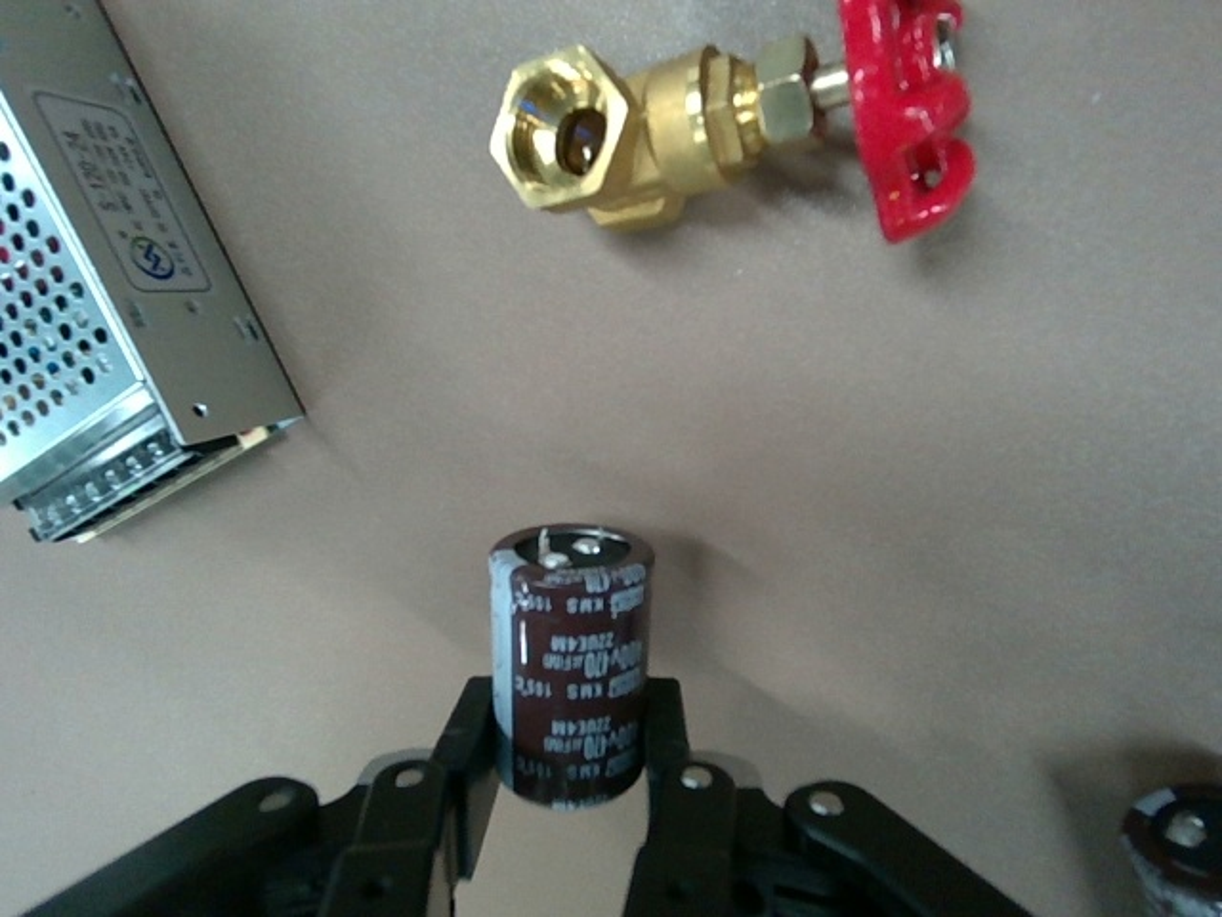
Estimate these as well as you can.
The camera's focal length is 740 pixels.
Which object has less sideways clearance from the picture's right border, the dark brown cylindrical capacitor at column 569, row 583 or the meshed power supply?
The dark brown cylindrical capacitor.

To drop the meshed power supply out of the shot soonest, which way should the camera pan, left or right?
Right.

